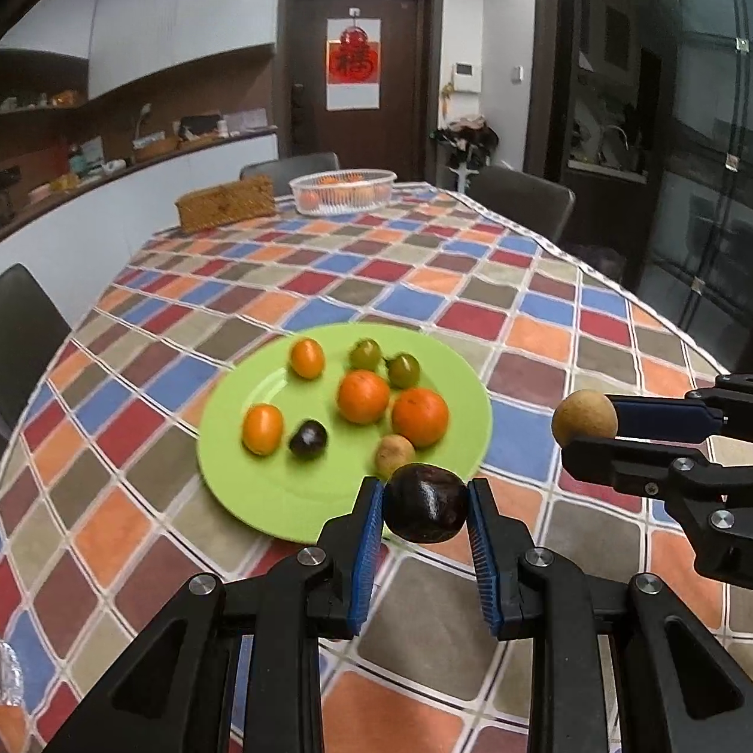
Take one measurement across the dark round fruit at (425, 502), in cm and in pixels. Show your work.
Actual span ≈ 2.6 cm
Edges: (419, 543), (432, 466)
Span in pixels = sqrt((432 - 419)^2 + (543 - 466)^2) = 78 px
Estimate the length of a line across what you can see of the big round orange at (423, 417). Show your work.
Actual span ≈ 3.9 cm
Edges: (397, 398), (444, 433)
Span in pixels = sqrt((444 - 397)^2 + (433 - 398)^2) = 59 px
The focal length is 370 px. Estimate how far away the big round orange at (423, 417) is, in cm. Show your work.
Depth = focal length * actual span / span in pixels = 370 * 3.9 / 59 = 24.5 cm
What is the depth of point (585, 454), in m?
0.127
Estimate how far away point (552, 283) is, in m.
0.492
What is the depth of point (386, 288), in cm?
45.0
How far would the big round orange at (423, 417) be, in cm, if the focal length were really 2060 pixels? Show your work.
Depth = focal length * actual span / span in pixels = 2060 * 3.9 / 59 = 136.2 cm
